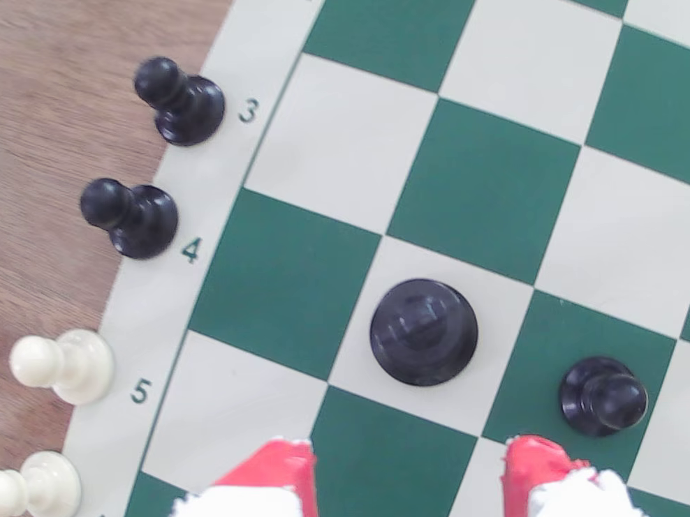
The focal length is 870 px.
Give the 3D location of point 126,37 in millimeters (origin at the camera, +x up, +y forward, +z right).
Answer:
(60, 219, -60)

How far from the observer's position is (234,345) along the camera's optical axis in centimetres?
20.1

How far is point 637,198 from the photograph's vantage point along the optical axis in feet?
0.64

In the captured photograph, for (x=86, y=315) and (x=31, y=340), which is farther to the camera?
(x=86, y=315)

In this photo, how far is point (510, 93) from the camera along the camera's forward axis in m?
0.20

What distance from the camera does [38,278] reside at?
0.692 feet

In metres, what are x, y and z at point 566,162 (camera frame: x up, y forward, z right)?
(0.023, 0.199, 0.052)

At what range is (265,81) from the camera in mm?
211

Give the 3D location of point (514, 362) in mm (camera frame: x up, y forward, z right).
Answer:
(-24, 193, 38)

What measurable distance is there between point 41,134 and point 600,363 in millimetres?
155

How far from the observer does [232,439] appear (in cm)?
19.8

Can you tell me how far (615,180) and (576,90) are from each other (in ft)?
0.08

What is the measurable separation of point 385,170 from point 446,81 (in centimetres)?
2.7

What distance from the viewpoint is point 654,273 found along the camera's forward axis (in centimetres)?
19.2

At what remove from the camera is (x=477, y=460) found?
0.625ft

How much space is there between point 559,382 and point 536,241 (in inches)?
1.31

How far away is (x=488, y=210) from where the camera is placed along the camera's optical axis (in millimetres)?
199

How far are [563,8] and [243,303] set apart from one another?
0.11 m

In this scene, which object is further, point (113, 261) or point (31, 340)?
point (113, 261)

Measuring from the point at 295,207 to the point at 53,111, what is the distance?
0.247ft
